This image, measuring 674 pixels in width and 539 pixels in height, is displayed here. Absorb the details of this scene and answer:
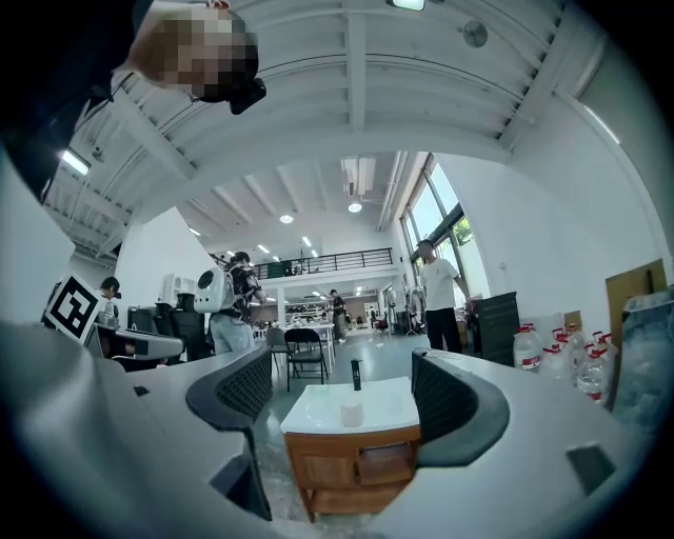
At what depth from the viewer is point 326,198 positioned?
5812 mm

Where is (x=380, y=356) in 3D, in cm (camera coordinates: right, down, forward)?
(83.3, 165.3, 281.1)

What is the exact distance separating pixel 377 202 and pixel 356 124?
5.137 meters

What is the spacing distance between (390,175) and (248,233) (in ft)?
20.198

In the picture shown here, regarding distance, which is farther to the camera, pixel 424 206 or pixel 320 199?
pixel 320 199

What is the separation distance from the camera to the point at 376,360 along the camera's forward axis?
8.565 ft

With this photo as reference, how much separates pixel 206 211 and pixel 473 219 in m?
8.359

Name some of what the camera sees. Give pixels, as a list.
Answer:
- white beamed ceiling (358, 63)

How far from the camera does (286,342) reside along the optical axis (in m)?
1.736

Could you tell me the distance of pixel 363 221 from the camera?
6343 mm

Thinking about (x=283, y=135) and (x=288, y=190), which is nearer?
(x=283, y=135)

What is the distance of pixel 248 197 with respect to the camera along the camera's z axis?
5.281 metres

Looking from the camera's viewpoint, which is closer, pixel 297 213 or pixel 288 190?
pixel 288 190

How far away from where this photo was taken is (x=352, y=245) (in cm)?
615.8

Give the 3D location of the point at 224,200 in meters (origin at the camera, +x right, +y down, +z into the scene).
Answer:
(-4.239, -2.659, 4.946)

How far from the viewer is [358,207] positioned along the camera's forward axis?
5709mm

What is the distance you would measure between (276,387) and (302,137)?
2.795 metres

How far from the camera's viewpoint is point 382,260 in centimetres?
595.4
